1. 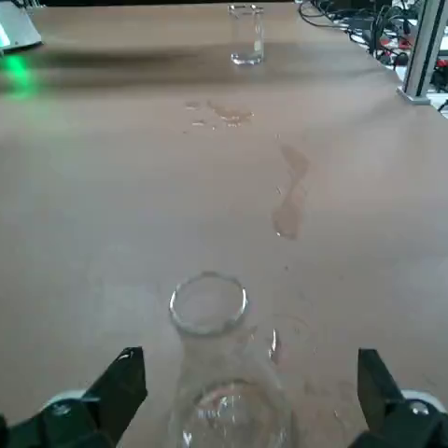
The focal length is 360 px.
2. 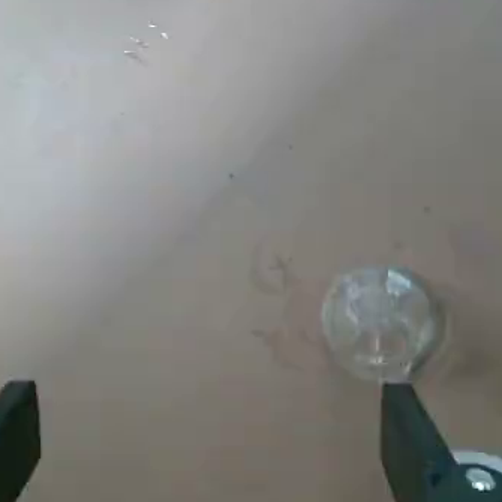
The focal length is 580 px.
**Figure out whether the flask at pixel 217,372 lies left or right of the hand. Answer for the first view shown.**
Should be left.

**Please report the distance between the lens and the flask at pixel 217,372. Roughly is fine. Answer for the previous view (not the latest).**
Around 29 cm.

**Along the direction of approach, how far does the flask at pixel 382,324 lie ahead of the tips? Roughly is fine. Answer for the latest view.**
30 cm or so.

